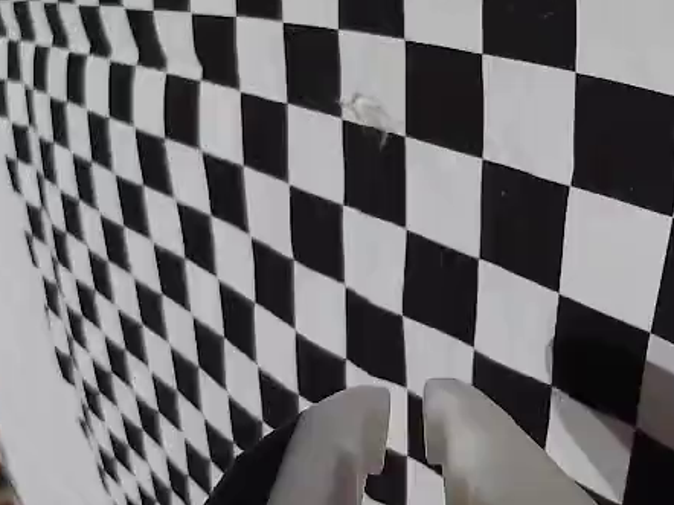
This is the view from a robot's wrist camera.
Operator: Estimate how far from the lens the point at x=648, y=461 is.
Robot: about 14.1cm
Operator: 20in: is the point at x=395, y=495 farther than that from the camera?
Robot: nope
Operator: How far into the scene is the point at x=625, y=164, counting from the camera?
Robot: about 12.9cm
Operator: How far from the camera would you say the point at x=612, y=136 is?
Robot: about 12.9cm
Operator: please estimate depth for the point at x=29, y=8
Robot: about 32.0cm
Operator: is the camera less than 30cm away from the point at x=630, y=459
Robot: yep
